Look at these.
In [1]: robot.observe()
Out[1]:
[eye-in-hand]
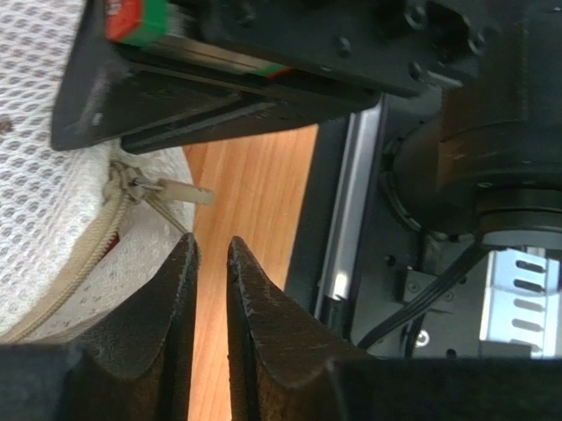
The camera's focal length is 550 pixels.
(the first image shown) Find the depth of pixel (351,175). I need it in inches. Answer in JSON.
{"estimate_in": 12.2}
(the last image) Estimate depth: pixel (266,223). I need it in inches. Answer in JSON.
{"estimate_in": 11.6}
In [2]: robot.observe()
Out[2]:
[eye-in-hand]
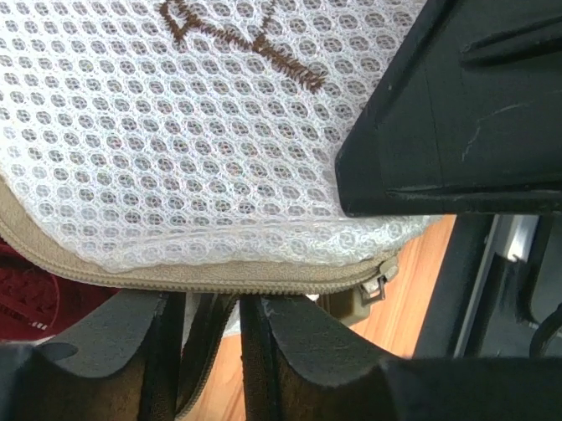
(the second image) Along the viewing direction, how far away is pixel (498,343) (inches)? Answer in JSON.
{"estimate_in": 10.0}
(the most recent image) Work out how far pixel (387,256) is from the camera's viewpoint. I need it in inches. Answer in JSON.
{"estimate_in": 4.5}
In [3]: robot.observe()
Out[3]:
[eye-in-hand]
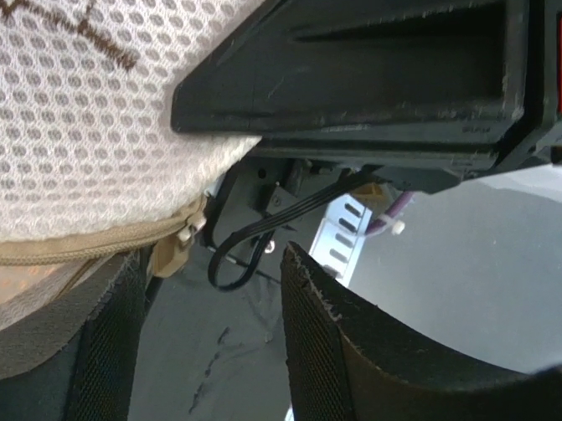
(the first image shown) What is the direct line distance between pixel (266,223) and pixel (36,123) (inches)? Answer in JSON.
{"estimate_in": 6.4}
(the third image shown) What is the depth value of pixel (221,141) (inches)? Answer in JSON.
{"estimate_in": 5.6}
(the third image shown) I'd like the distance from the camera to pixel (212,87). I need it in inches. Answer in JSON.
{"estimate_in": 5.2}
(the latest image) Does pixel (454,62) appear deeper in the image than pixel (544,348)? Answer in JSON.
{"estimate": false}
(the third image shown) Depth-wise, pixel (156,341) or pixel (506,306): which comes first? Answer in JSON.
{"estimate": "pixel (156,341)"}
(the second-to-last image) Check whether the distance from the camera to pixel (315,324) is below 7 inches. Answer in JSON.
{"estimate": true}
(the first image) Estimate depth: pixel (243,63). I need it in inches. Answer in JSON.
{"estimate_in": 3.3}
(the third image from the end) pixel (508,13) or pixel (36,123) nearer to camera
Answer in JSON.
{"estimate": "pixel (36,123)"}
